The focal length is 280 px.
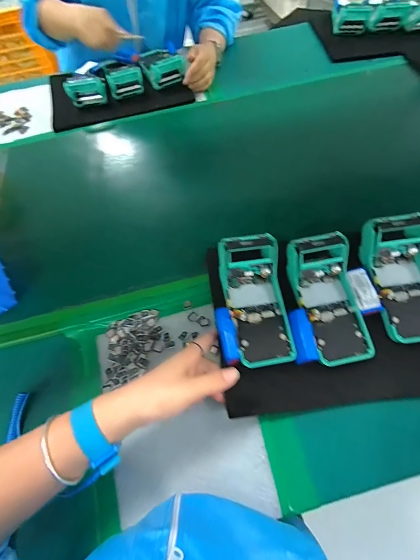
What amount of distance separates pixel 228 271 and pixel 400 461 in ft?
1.004

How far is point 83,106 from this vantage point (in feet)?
2.174

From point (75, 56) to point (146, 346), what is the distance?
916 millimetres

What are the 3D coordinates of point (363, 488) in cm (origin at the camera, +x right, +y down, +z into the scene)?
(17.9, 24.2, 32.1)

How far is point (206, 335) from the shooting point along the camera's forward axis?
13.95 inches

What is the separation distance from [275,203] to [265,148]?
177 millimetres

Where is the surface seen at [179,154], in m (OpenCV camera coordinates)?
(-0.089, -0.369, 0.814)

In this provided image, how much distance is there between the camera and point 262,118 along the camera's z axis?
2.609ft

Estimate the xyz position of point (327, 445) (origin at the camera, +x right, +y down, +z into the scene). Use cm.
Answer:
(14.6, 20.5, 34.2)

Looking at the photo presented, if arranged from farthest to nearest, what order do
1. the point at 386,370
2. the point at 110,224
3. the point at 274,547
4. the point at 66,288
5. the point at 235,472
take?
the point at 110,224 → the point at 66,288 → the point at 386,370 → the point at 235,472 → the point at 274,547

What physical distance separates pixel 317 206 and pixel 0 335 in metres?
0.880

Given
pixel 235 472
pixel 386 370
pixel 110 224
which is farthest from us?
pixel 110 224

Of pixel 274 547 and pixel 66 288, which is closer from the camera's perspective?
pixel 274 547

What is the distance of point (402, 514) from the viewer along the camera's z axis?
2.378ft

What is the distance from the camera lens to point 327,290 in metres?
0.402

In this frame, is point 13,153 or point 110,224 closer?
point 13,153

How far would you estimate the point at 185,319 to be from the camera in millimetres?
422

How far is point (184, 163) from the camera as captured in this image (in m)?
0.838

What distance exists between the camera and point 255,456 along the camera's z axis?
0.336 meters

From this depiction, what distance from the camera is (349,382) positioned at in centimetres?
36.5

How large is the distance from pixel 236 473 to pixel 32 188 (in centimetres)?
64.5

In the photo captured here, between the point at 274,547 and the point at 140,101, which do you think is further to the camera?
the point at 140,101

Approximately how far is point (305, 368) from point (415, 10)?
0.962 metres
